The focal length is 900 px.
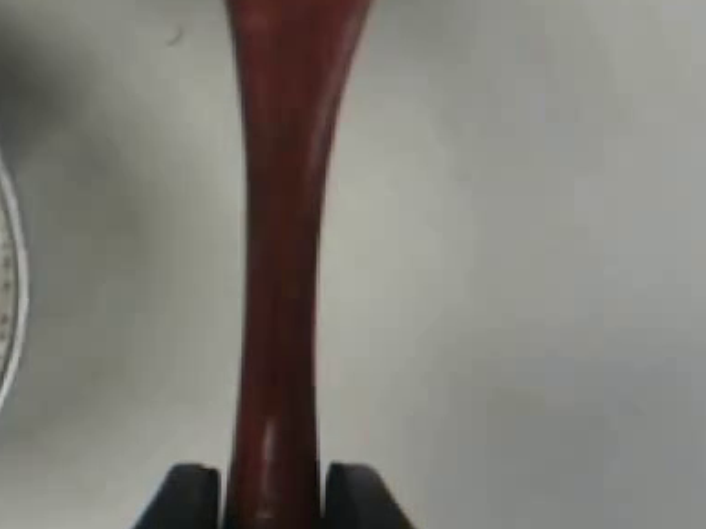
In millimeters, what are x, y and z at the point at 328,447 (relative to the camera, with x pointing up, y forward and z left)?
(-57, 278, 8)

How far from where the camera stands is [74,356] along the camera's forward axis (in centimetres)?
22.6

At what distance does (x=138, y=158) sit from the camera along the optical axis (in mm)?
205

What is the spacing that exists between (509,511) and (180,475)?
0.242 m

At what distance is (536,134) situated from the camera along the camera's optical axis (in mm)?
245

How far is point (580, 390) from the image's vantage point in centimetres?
30.8

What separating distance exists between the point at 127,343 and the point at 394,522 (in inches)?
5.73

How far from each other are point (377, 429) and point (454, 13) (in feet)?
0.423

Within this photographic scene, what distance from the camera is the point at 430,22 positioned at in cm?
21.7

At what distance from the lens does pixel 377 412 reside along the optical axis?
27.8 cm

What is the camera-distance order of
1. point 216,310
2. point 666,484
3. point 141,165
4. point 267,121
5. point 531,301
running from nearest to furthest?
point 267,121 < point 141,165 < point 216,310 < point 531,301 < point 666,484

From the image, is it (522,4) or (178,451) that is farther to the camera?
(178,451)

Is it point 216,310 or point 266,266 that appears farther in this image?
point 216,310

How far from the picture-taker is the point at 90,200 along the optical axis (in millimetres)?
206

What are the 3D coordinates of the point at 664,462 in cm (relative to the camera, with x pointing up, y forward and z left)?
(-7.4, 34.8, -11.6)

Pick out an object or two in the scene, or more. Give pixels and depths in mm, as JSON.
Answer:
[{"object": "handle", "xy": [273, 238], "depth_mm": 94}]

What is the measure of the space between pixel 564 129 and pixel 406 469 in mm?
120

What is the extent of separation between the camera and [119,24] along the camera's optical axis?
188 mm
